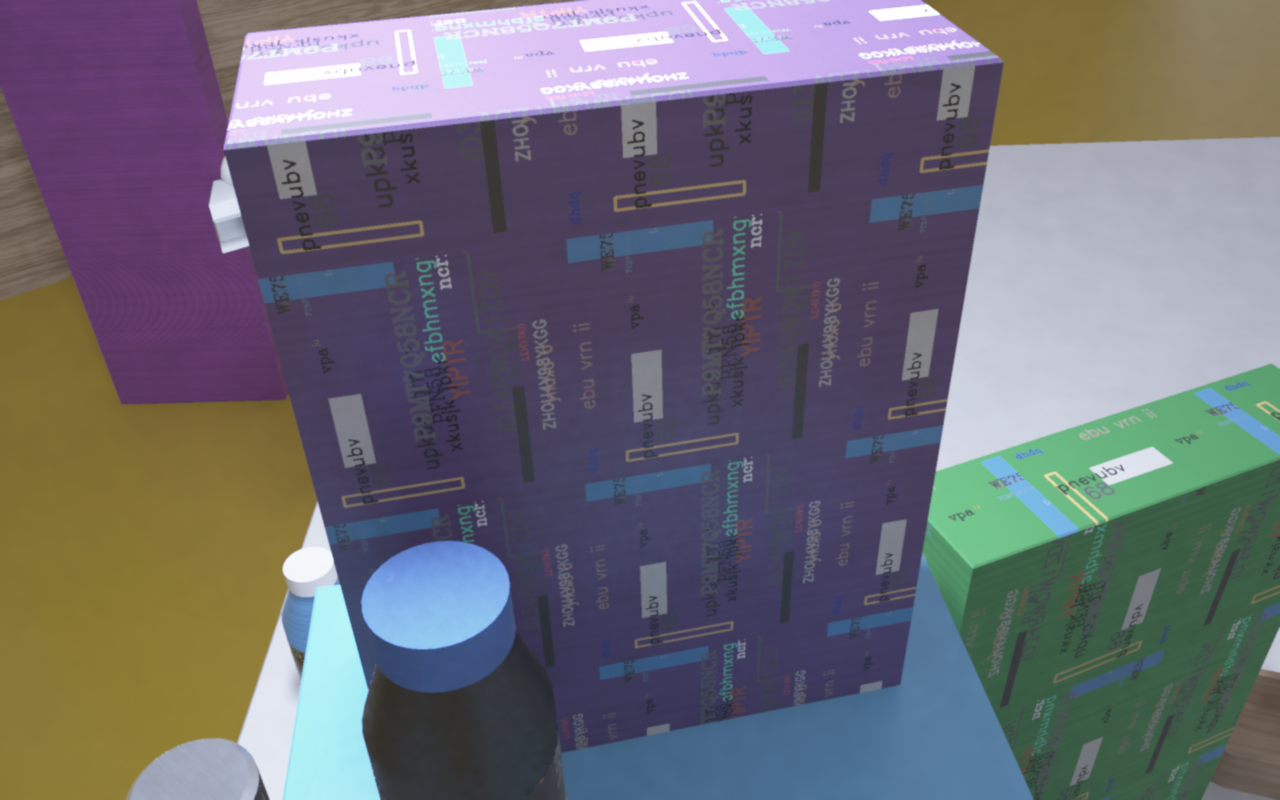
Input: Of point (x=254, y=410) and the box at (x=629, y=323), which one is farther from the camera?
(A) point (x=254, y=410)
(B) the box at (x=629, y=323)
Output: A
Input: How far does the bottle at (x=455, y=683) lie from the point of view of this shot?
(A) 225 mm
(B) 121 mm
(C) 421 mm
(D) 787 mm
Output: A
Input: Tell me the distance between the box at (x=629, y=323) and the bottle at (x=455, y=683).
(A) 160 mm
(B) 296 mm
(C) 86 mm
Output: C
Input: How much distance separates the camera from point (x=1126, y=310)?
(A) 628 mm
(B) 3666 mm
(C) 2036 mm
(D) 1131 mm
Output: D
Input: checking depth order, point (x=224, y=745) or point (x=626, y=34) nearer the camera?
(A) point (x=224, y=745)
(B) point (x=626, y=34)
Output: B
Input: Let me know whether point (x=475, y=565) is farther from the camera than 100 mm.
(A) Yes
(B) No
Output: A
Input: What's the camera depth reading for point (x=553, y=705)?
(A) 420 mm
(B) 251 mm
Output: B
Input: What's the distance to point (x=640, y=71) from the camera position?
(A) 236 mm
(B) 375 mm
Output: A
